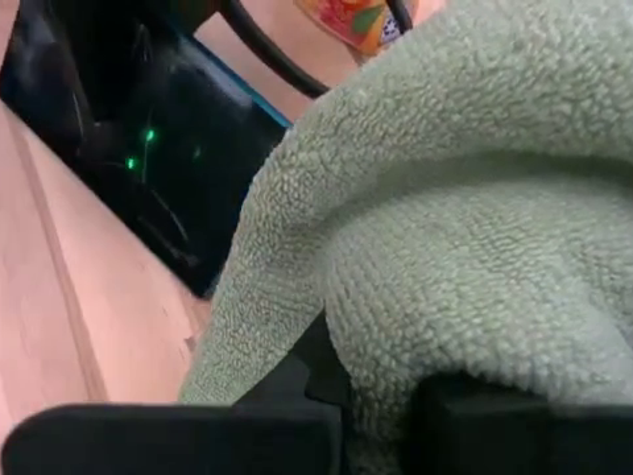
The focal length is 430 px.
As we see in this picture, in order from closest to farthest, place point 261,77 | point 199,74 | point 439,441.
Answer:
point 439,441 → point 199,74 → point 261,77

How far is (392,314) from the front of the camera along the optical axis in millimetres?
68

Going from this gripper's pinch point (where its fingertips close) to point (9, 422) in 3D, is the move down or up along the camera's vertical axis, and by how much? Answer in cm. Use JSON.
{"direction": "down", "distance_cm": 7.0}

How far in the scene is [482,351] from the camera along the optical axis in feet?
0.199

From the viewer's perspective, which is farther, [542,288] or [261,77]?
[261,77]

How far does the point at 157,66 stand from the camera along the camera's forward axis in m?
0.223

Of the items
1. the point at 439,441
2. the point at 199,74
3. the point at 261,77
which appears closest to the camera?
the point at 439,441

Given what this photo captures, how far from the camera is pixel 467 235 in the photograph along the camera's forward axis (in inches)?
2.90

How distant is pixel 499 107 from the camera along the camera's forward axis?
7.3 cm

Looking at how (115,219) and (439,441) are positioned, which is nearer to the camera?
(439,441)

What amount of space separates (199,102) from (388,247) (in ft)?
0.582

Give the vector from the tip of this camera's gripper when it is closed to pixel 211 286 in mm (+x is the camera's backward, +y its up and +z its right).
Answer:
(-130, -8, -69)

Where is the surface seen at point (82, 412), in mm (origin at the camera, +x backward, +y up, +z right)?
(-35, -14, -19)

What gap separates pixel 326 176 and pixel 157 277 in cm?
18.0

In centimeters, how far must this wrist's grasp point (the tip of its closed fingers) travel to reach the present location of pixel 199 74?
16.6

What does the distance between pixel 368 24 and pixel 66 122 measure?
0.211 meters

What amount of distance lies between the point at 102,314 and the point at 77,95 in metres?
0.124

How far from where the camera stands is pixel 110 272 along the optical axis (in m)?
0.236

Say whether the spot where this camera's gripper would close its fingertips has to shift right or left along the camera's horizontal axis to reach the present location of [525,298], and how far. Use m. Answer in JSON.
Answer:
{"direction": "right", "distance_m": 0.021}

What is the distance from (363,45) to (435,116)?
0.265 meters

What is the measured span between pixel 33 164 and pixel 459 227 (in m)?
0.263

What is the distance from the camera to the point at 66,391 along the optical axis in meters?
0.213

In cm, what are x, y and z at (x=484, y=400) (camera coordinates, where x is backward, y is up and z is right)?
(-5.8, -2.2, 2.3)

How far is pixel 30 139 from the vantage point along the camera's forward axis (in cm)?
25.6

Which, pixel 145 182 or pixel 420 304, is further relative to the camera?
pixel 145 182

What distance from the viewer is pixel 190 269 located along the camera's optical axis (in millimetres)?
239

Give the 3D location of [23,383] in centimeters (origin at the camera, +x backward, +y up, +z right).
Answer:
(-21.1, -7.3, -14.7)
